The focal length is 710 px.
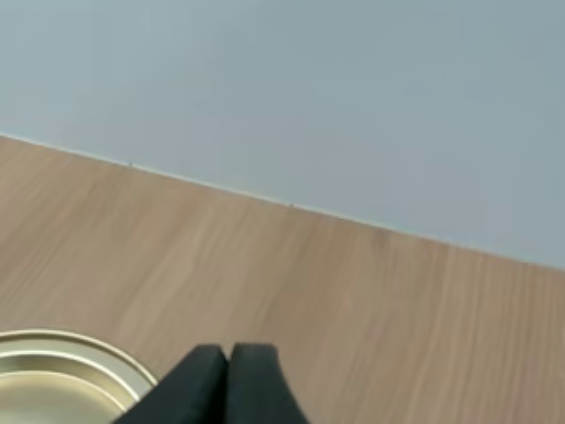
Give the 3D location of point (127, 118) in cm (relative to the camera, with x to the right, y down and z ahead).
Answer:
(-11.7, -7.2, 54.3)

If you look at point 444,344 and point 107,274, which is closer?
point 444,344

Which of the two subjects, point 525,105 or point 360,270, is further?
point 360,270

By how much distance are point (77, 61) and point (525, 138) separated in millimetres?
320

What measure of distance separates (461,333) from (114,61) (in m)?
0.302

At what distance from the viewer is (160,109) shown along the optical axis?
52.3 centimetres

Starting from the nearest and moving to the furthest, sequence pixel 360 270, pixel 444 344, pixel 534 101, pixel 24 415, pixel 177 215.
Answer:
pixel 24 415 → pixel 534 101 → pixel 444 344 → pixel 360 270 → pixel 177 215

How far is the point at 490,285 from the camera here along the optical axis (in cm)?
47.0

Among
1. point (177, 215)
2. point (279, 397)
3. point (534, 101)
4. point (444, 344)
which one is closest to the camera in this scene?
point (279, 397)

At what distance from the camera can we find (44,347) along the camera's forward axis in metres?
0.351

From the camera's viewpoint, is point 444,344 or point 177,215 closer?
point 444,344

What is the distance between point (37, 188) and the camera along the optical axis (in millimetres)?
560

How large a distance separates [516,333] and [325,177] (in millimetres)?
166

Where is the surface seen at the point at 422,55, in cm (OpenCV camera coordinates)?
(8.3, -9.2, 41.3)

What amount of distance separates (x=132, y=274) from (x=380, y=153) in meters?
0.186

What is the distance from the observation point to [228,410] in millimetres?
95

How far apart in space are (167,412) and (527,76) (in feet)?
1.173

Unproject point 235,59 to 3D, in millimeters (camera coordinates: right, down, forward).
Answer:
(-30, -101, 467)

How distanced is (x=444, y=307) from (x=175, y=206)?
213 mm

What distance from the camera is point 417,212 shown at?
1.624 ft

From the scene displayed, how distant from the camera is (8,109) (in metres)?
0.588

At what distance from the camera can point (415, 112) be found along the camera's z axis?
441 millimetres

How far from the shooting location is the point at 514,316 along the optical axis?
449mm
